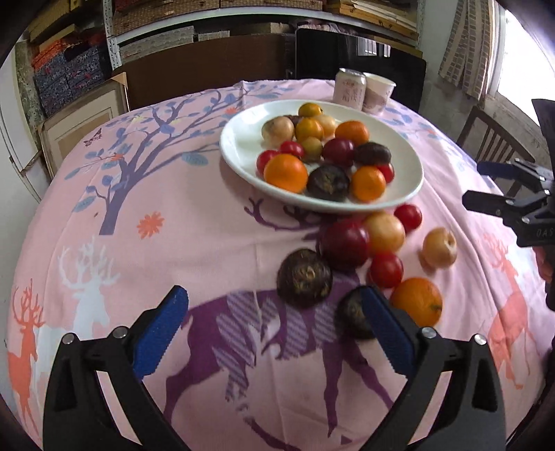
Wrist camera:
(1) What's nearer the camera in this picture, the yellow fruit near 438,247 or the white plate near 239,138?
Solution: That's the yellow fruit.
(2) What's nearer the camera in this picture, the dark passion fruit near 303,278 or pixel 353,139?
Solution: That's the dark passion fruit near 303,278.
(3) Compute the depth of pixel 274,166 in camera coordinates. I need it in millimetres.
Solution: Around 179 mm.
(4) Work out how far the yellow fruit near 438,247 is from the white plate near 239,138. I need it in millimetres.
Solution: 258 mm
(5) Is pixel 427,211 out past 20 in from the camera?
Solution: No
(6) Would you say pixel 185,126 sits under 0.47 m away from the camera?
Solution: Yes
